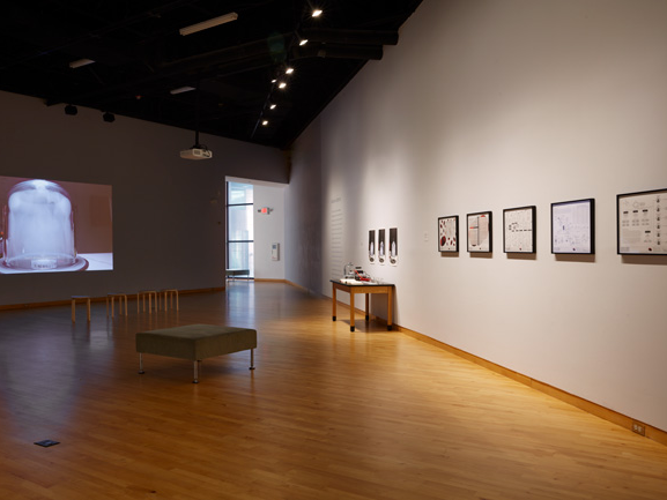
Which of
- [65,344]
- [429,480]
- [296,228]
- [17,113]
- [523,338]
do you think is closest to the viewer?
[429,480]

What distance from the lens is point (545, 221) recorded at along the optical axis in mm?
4966

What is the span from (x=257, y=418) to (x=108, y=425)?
117cm

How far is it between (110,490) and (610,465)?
3048 millimetres

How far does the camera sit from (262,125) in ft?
53.8

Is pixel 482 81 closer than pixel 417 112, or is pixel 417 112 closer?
pixel 482 81

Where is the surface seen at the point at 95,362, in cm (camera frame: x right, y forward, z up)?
(-292, 628, -137)

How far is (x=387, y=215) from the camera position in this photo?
365 inches

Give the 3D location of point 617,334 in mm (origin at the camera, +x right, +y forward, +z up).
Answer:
(2195, 4089, -652)

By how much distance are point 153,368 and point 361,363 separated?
2.45m

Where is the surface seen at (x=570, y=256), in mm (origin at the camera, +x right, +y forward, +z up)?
(2071, 4617, -61)

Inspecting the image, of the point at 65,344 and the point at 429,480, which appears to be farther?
the point at 65,344

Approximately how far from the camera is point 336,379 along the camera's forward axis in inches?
217

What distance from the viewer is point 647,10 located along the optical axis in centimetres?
378

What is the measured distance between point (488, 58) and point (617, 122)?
2252mm

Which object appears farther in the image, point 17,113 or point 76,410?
point 17,113

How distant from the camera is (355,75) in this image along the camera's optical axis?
443 inches

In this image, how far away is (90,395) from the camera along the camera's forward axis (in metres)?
4.85

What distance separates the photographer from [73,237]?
12.7m

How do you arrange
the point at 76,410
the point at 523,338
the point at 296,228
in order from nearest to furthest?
the point at 76,410, the point at 523,338, the point at 296,228

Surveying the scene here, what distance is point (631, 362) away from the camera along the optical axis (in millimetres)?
3947

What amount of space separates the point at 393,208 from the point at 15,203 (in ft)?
28.5

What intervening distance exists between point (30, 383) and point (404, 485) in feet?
13.6
